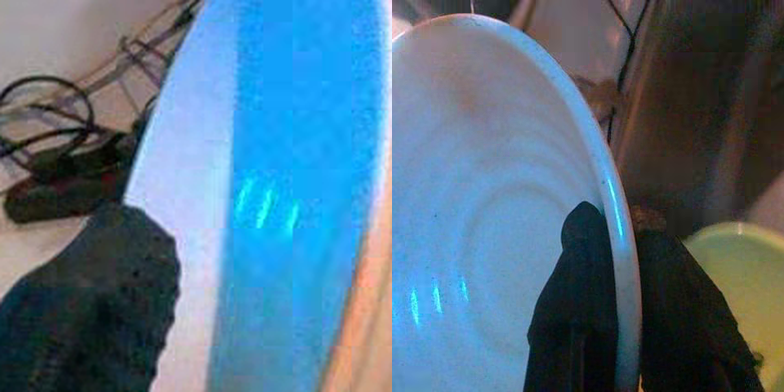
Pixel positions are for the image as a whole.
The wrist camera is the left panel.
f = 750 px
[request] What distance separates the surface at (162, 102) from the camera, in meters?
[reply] roughly 0.264 meters
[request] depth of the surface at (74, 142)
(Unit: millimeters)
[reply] roughly 691 millimeters
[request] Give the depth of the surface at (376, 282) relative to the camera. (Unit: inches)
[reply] roughly 4.4 inches
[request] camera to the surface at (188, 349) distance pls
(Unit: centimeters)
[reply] roughly 25.3 centimeters
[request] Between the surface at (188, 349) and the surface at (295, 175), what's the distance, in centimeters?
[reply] roughly 6.8 centimeters
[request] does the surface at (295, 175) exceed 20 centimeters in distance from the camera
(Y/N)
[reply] Y
